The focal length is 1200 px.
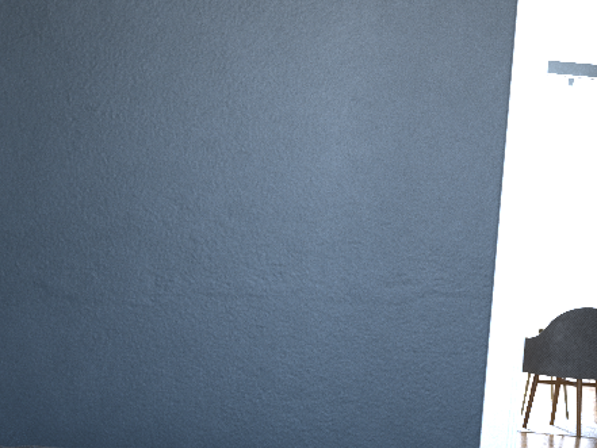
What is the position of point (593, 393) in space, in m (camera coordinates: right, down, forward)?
(2.50, 1.43, 10.05)

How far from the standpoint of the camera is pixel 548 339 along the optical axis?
744cm

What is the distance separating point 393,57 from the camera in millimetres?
3454

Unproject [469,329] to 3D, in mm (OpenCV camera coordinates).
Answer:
(490, 303, 3427)

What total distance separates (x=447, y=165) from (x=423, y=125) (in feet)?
0.45

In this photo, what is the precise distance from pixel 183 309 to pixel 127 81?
0.68 meters

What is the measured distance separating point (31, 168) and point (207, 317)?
0.67 m

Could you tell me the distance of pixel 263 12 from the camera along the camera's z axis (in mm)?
3479

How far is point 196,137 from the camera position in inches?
137

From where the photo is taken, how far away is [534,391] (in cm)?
756

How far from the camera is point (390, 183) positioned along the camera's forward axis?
345 cm

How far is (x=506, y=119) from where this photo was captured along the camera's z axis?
3.43 meters

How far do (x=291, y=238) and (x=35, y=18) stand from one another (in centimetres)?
98

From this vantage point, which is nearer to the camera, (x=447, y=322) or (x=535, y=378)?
(x=447, y=322)

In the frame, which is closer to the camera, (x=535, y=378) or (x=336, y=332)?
(x=336, y=332)

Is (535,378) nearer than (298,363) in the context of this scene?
No

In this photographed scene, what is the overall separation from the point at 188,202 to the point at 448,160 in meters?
0.76

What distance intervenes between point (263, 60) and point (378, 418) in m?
1.08

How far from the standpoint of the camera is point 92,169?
3.50 metres

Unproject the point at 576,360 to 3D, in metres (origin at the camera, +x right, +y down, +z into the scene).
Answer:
(1.73, 0.85, 7.39)

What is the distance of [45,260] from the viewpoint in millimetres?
3500
